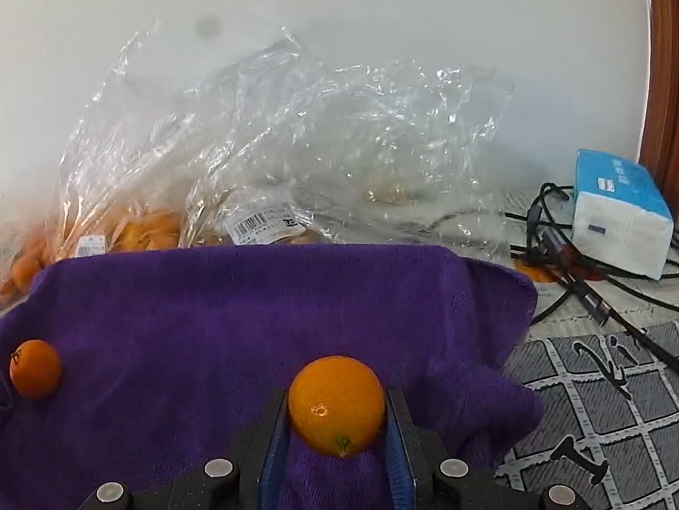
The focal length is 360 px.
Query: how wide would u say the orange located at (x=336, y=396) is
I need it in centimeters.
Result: 2.9 centimeters
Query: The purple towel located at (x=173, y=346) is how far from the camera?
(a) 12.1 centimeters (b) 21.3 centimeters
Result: b
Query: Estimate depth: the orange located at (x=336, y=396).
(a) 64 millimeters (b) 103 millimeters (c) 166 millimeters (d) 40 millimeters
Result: b
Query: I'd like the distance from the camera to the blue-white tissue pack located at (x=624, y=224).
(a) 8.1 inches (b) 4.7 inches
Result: a
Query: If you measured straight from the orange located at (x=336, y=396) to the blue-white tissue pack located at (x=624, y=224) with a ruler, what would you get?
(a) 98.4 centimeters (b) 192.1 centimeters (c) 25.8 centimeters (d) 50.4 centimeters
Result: c
